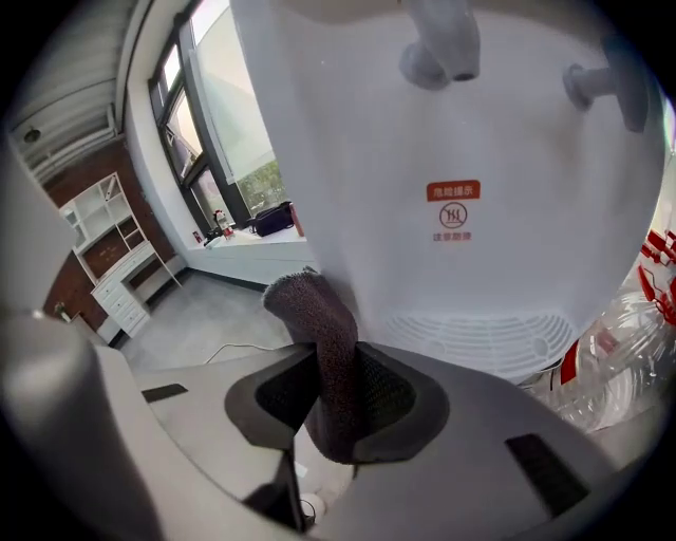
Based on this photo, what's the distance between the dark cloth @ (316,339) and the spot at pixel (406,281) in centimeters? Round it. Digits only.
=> 9
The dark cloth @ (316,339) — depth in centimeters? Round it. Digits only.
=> 9
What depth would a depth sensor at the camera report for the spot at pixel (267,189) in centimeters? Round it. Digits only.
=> 102
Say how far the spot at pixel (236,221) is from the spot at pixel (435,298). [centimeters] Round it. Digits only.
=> 141
